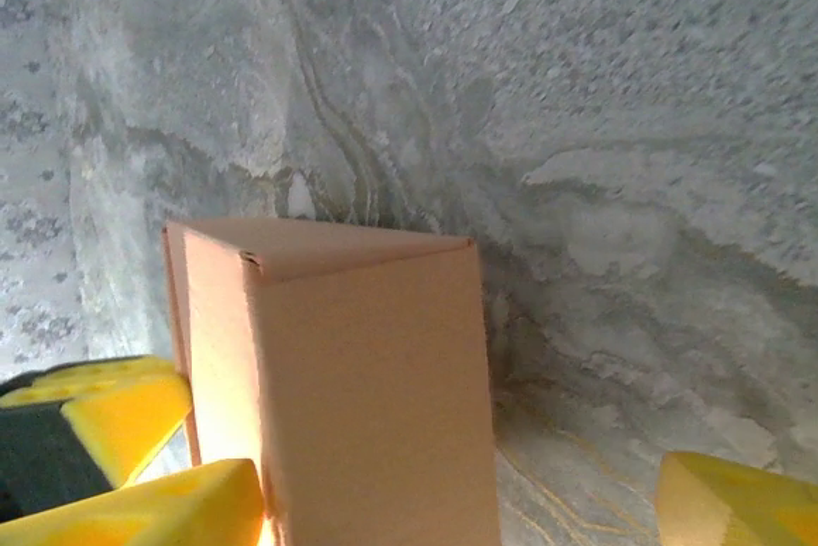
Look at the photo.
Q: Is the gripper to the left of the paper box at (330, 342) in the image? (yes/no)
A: No.
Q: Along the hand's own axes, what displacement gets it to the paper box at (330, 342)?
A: Left by 0.021 m, then up by 0.025 m, then forward by 0.005 m.
